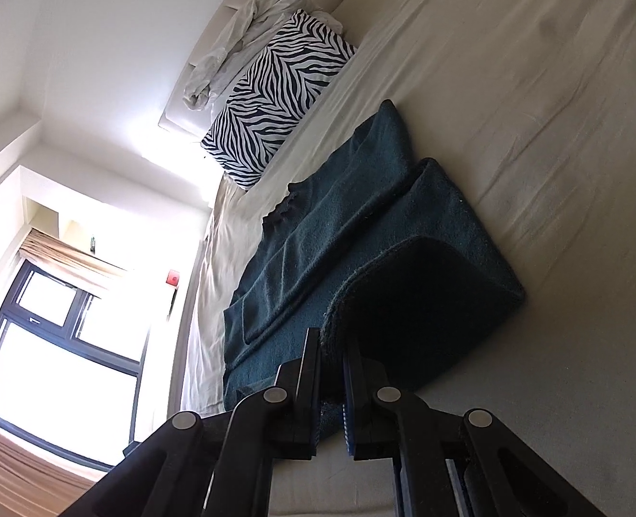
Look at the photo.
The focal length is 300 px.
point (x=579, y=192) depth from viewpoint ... 12.9cm
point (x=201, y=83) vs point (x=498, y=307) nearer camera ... point (x=498, y=307)
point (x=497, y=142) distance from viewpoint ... 19.8cm
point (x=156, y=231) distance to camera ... 229.3cm
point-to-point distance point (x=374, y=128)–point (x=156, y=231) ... 242.1cm
